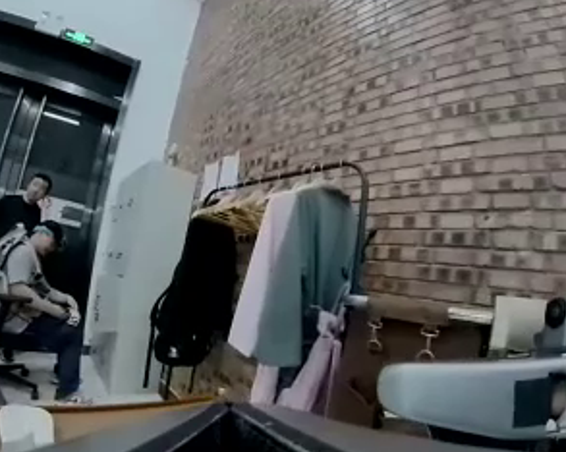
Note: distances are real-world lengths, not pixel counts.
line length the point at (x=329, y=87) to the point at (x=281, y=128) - 0.37 m
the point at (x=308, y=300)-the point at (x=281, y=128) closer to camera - the point at (x=308, y=300)
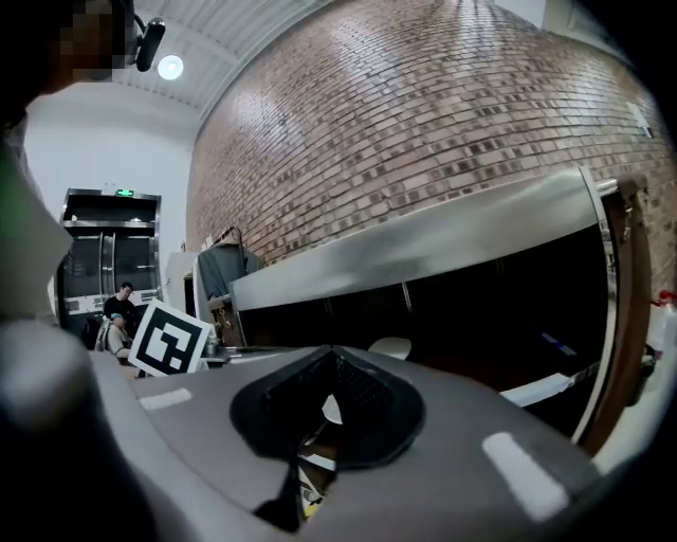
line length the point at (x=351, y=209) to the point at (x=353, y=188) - 0.10 m
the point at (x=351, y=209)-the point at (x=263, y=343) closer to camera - the point at (x=263, y=343)
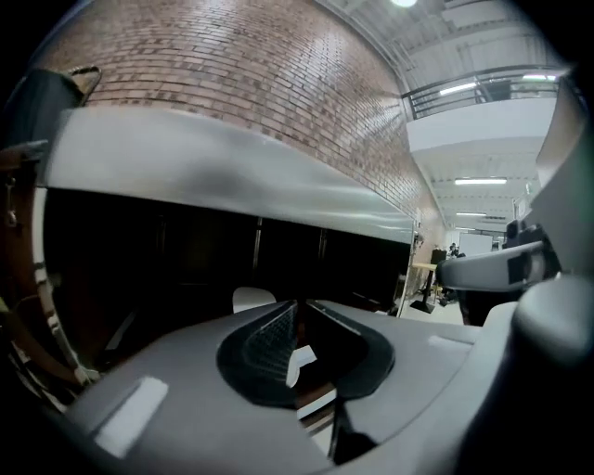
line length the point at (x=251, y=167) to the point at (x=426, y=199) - 3.78 m
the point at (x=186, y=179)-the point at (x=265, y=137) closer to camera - the point at (x=186, y=179)
